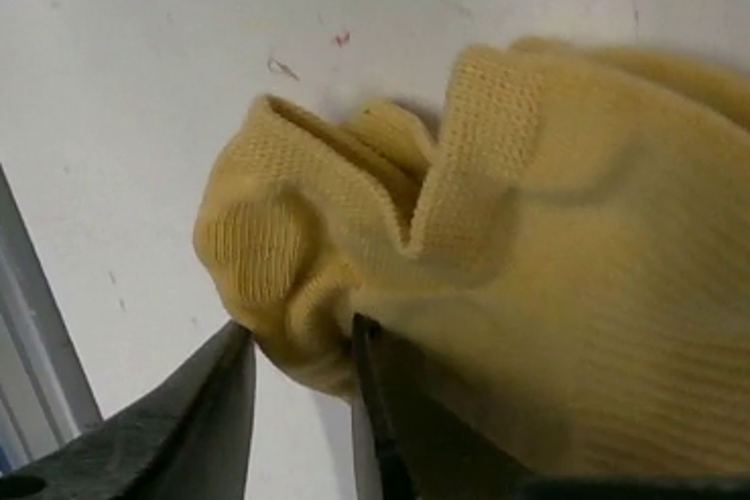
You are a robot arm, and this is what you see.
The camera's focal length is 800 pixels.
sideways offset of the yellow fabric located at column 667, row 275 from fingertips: 4.7 cm right.
